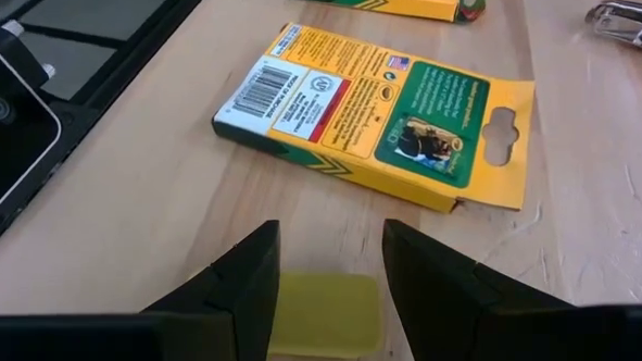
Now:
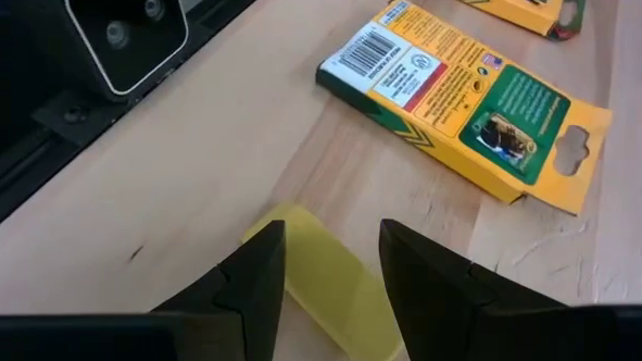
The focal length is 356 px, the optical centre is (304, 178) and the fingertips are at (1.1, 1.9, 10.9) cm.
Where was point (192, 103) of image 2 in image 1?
[83, 195]
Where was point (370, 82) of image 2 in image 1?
[269, 120]
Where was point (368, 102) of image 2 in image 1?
[271, 143]
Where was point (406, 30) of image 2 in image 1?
[302, 55]
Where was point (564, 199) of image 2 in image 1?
[502, 194]
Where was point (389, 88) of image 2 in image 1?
[290, 122]
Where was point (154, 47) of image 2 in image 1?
[25, 147]
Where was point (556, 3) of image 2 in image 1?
out of view
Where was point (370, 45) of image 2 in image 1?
[265, 81]
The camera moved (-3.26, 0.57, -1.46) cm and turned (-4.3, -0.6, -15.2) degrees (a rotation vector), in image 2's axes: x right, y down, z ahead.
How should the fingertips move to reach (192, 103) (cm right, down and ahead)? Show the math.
In image 1: (83, 195)
Lens distortion: small
Corrected for the turn = (83, 195) rotated by (4.3, 0.6, 15.2) degrees = (94, 111)
Disparity in x = 94 - 192 = -98 px
Pixels from centre = 94 - 304 = -210 px
Depth = (focal length × move right - pixels from centre × move ahead) / disparity = (356 × (-3.26) - (-210) × (-1.46)) / (-98) = (-1160.56 - 306.6) / (-98) = -1467.16 / (-98) = 15.0 cm
Right of the camera = (x - centre x) × depth / focal length = (192 - 304) × 15.0 / 356 = -4.7 cm
Down from the camera = (y - centre y) × depth / focal length = (103 - 178) × 15.0 / 356 = -3.2 cm
Offset = (right, down, depth) - fingertips = (-4.7, -3.2, 15.0) - (1.1, 1.9, 10.9) = (-5.8, -5.1, 4.1) cm
Is that point where the fingertips would close? no
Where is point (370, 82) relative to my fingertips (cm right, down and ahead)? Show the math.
In image 1: (269, 120)
Lens distortion: small
Corrected for the turn = (269, 120) rotated by (4.3, 0.6, 15.2) degrees = (292, 86)
Disparity in x = 292 - 370 = -78 px
Pixels from centre = 292 - 304 = -12 px
Depth = (focal length × move right - pixels from centre × move ahead) / disparity = (356 × (-3.26) - (-12) × (-1.46)) / (-78) = (-1160.56 - 17.52) / (-78) = -1178.08 / (-78) = 15.1 cm
Right of the camera = (x - centre x) × depth / focal length = (370 - 304) × 15.1 / 356 = 2.8 cm
Down from the camera = (y - centre y) × depth / focal length = (82 - 178) × 15.1 / 356 = -4.1 cm
Offset = (right, down, depth) - fingertips = (2.8, -4.1, 15.1) - (1.1, 1.9, 10.9) = (1.7, -6.0, 4.2) cm
Is that point where the fingertips would close? no
